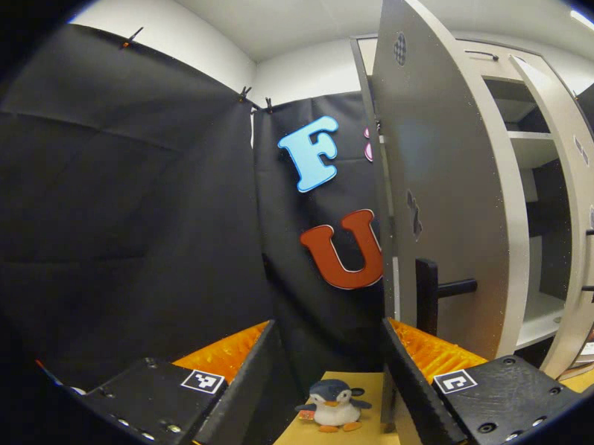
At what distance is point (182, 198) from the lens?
2.152 ft

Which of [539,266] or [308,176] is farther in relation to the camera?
[308,176]

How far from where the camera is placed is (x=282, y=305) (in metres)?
0.93

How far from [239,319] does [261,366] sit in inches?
29.31

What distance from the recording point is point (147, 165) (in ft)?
1.81

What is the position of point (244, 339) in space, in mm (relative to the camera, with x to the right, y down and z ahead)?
(-32, 73, 118)

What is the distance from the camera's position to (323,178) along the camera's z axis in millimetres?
902

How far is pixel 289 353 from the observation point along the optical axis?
927 mm

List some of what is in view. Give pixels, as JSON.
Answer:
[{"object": "toy penguin", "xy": [332, 406]}]

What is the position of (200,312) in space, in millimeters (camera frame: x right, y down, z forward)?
(-304, 305, 642)

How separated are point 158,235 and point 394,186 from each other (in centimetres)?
58.9

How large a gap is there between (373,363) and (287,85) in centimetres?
176.9

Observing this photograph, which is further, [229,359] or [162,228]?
[162,228]

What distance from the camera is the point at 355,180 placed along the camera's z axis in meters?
0.87

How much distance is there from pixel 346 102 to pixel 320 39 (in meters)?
0.98

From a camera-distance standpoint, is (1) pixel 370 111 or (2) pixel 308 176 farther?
(2) pixel 308 176

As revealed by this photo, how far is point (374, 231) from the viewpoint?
2.706 ft

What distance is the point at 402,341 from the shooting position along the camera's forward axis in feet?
0.34
